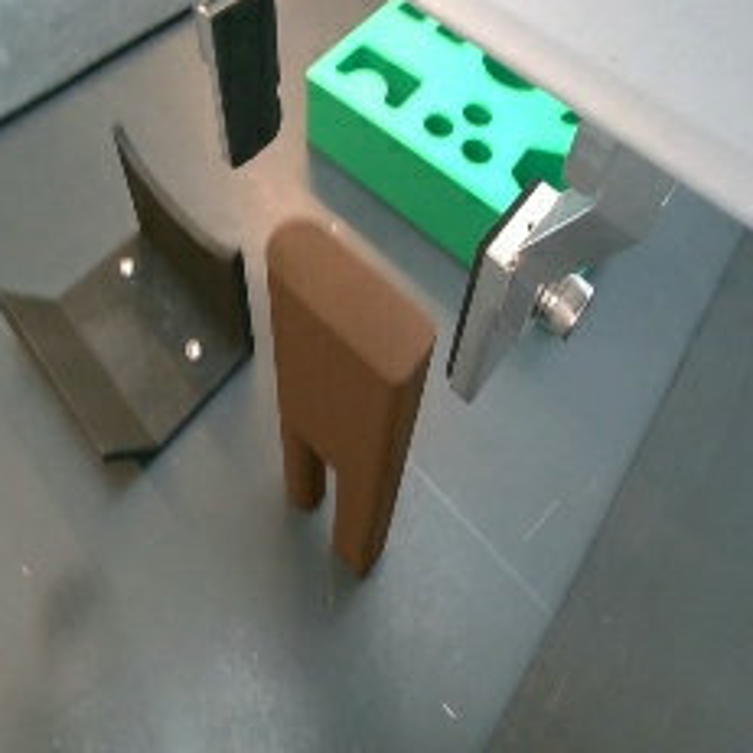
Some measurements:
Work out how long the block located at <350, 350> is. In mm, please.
137 mm

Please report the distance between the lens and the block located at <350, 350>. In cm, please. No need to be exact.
16 cm

